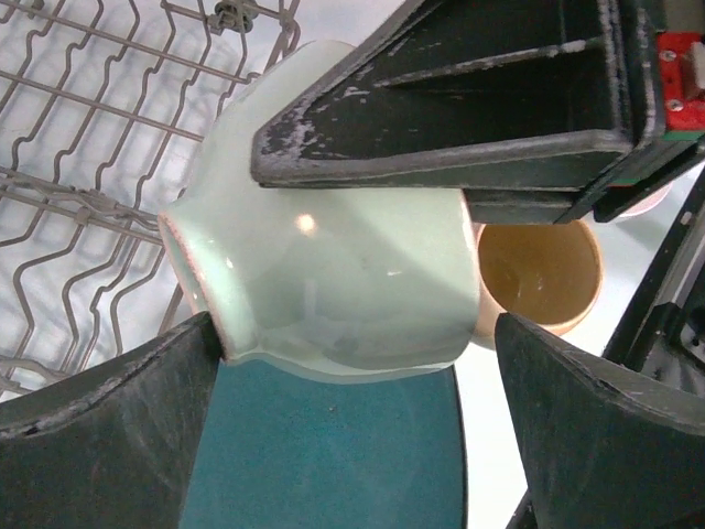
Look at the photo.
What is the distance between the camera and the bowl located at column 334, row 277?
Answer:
0.120 meters
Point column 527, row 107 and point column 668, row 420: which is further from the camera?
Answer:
point column 527, row 107
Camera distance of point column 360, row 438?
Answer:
0.314 meters
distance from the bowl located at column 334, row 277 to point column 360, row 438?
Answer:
0.225 meters
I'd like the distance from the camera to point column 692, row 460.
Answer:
0.059 meters
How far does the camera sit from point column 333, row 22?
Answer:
0.406 meters
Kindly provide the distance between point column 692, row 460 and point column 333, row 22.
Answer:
0.423 meters
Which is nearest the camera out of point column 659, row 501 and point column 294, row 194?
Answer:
point column 659, row 501
